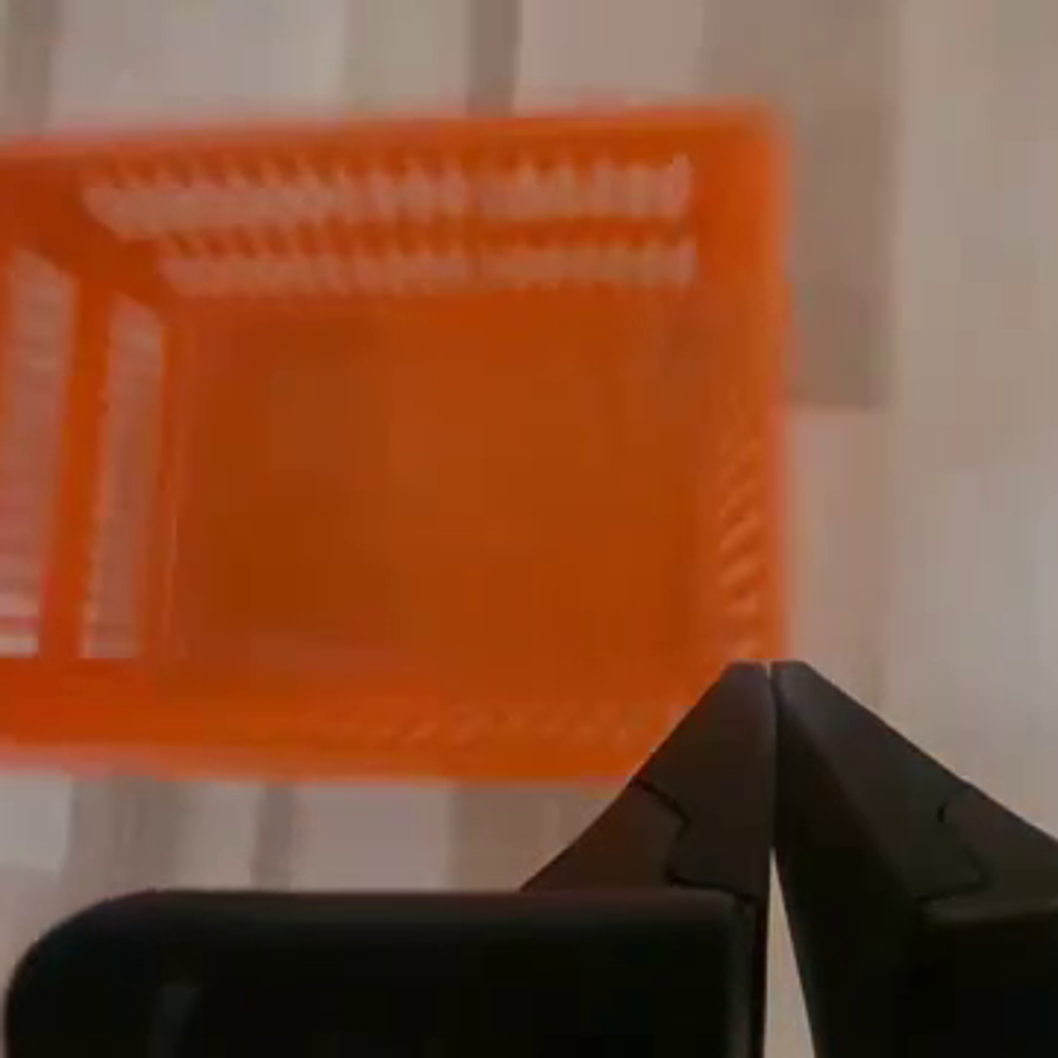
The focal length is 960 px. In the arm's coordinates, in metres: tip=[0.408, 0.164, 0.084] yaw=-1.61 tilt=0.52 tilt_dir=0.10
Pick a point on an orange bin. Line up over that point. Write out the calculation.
Orange bin: pixel (336, 515)
Going straight down, the gripper lands at: (761, 693)
Gap right in the picture ≈ -0.094 m
Gap up in the picture ≈ 0.039 m
Picture right, in the arm's axes = (cos(yaw), sin(yaw)) = (cos(-1.61), sin(-1.61)) = (-0.039, -0.999)
Picture up, in the arm's axes = (-sin(yaw), cos(yaw)) = (0.999, -0.039)
Move = gap right × picture right + gap up × picture up = -0.094 × (-0.039, -0.999) + 0.039 × (0.999, -0.039) = (0.043, 0.092) m
Goal = tip + move = (0.408, 0.164) + (0.043, 0.092) = (0.451, 0.256) m
Distance to move = √(0.043² + 0.092²) = 0.102 m
Already lined up (within 0.02 m)? 0.102 ≥ 0.02, so no
